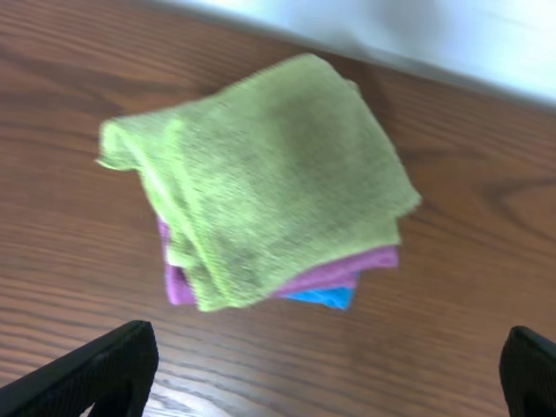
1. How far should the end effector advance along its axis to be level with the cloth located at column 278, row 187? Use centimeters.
14.2 cm
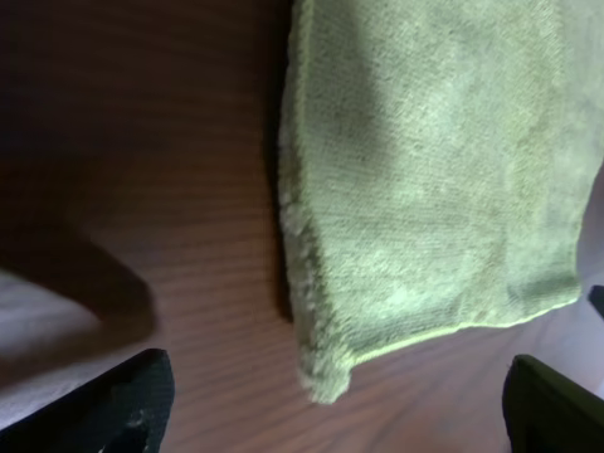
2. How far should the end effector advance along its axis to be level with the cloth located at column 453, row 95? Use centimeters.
8.7 cm
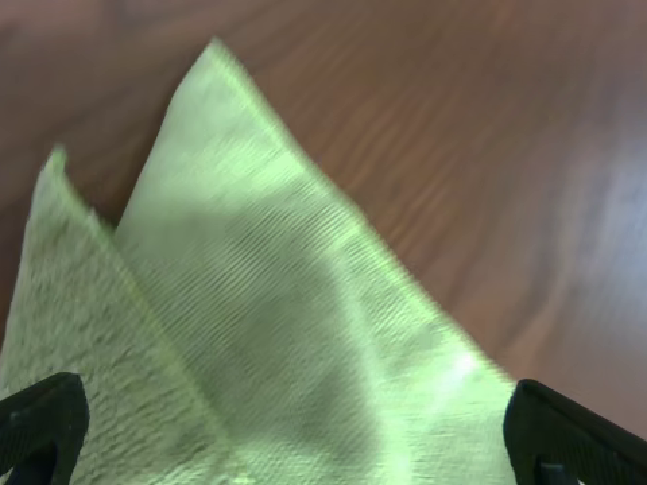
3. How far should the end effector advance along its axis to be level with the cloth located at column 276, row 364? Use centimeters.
5.5 cm
